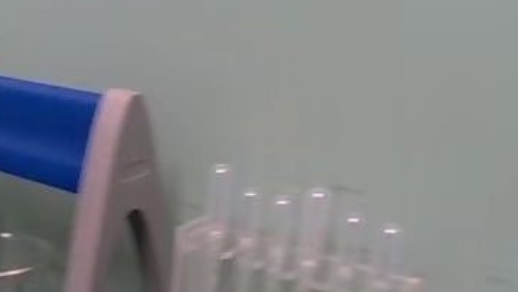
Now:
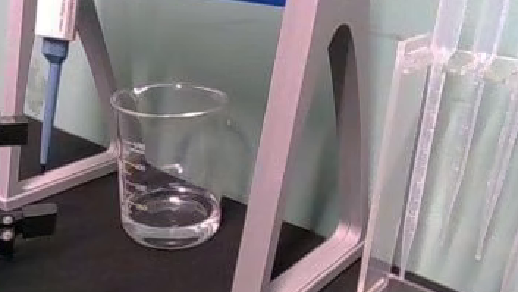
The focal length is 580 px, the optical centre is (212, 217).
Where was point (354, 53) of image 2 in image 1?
[149, 230]
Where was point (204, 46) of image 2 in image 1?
[37, 196]
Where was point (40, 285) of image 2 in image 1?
out of view
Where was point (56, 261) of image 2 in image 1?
out of view
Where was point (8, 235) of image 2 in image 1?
out of view
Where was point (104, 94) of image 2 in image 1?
out of view
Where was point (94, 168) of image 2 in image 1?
out of view
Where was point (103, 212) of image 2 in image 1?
out of view
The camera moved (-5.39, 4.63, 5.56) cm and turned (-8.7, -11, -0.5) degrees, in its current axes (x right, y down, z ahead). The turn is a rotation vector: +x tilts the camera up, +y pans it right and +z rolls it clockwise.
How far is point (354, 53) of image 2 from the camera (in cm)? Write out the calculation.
In image 1: (149, 230)
Lens distortion: small
Corrected for the turn = (149, 230) rotated by (8.7, 11, 0.5) degrees = (261, 141)
Parallax in x = 261 - 354 = -93 px
Pixels from centre = 261 - 212 = 49 px
Depth = (focal length * move right - pixels from centre * move ahead) / parallax = (580 * (-5.39) - 49 * 5.56) / (-93) = (-3126.2 - 272.44) / (-93) = -3398.64 / (-93) = 36.5 cm
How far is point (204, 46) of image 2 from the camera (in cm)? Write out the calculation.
In image 1: (37, 196)
Lens distortion: small
Corrected for the turn = (37, 196) rotated by (8.7, 11, 0.5) degrees = (152, 108)
Parallax in y = 108 - 46 = 62 px
Pixels from centre = 108 - 217 = -109 px
Depth = (focal length * move down - pixels from centre * move ahead) / parallax = (580 * 4.63 - (-109) * 5.56) / 62 = (2685.4 - (-606.04)) / 62 = 3291.44 / 62 = 53.1 cm
